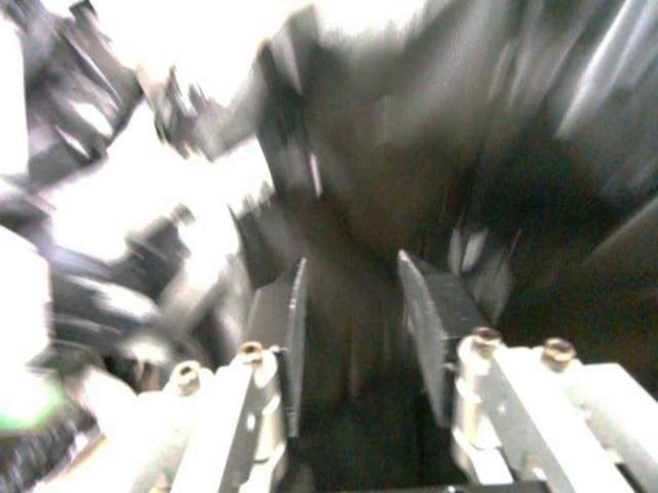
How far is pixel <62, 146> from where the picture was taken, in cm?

44.7 centimetres

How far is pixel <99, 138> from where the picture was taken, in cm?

46.0 centimetres

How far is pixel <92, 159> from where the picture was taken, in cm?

45.2 centimetres

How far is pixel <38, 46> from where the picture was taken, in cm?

45.6 centimetres

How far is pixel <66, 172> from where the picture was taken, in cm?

44.2 centimetres

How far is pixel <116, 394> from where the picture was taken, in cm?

42.5 centimetres

